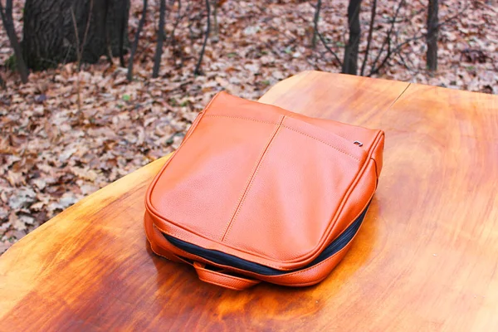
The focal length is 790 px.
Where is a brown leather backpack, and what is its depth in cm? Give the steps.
Location: (262, 195)
Opposite edges: (144, 222), (380, 167)
Size in the image = √((380 - 144)² + (222 - 167)²) = 242 px
Physical size ≈ 34.7 cm
Depth = focal length · physical size / size in the image = 790 · 34.7 / 242 = 113.3 cm
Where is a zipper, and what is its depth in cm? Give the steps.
Location: (266, 269)
Opposite edges: (166, 239), (352, 239)
Size in the image = 352 - 166 = 186 px
Physical size ≈ 25.5 cm
Depth = focal length · physical size / size in the image = 790 · 25.5 / 186 = 108.3 cm
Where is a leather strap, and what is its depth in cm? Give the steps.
Location: (223, 278)
Opposite edges: (195, 270), (258, 283)
Size in the image = √((258 - 195)² + (283 - 270)²) = 64 px
Physical size ≈ 8.8 cm
Depth = focal length · physical size / size in the image = 790 · 8.8 / 64 = 108.6 cm
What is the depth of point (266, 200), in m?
1.119
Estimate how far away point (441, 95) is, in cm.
160.8
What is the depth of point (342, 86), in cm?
164.1
